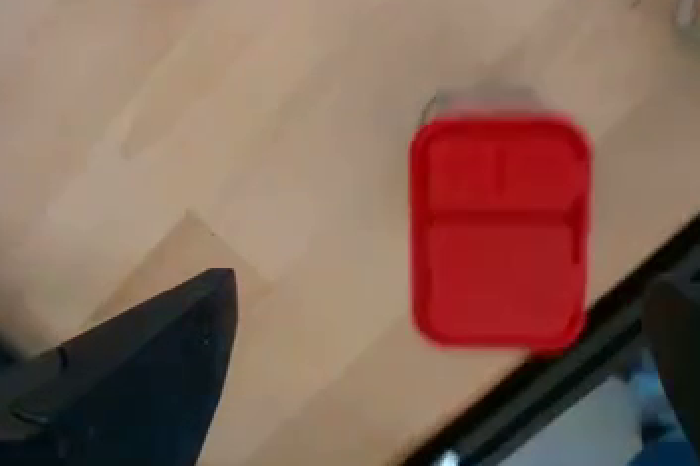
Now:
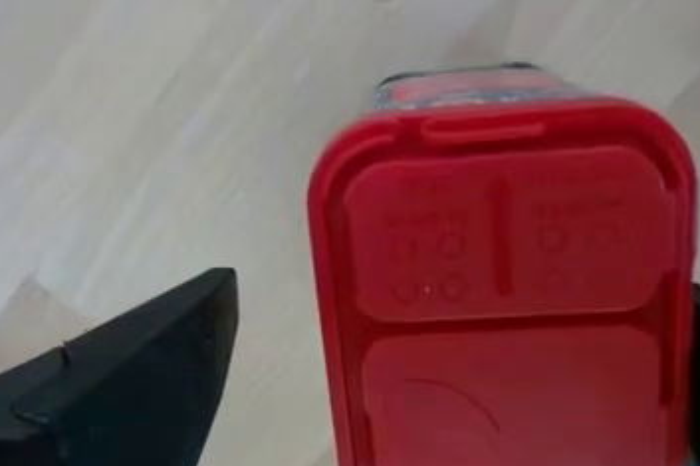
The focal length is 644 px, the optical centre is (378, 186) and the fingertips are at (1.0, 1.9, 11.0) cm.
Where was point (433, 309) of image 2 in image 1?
[466, 205]
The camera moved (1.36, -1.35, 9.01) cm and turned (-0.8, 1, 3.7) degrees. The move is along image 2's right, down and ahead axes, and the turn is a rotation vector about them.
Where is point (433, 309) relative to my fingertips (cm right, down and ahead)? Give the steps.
Same point in image 1: (466, 205)
Lens distortion: small
Without the rotation = (466, 205) rotated by (0.8, -1, -3.7) degrees = (455, 191)
Disparity in y = 191 - 309 = -118 px
Pixels from centre = 191 - 186 = 5 px
Depth = (focal length * move down - pixels from centre * move ahead) / disparity = (644 * (-1.35) - 5 * 9.01) / (-118) = (-869.4 - 45.05) / (-118) = -914.45 / (-118) = 7.7 cm
Right of the camera = (x - centre x) * depth / focal length = (433 - 378) * 7.7 / 644 = 0.7 cm
Down from the camera = (y - centre y) * depth / focal length = (309 - 186) * 7.7 / 644 = 1.5 cm
From the fingertips = (right, down, depth) - fingertips = (0.7, 1.5, 7.7) - (1.0, 1.9, 11.0) = (-0.3, -0.4, -3.3) cm
If I closed now, would that point be between the fingertips? maybe
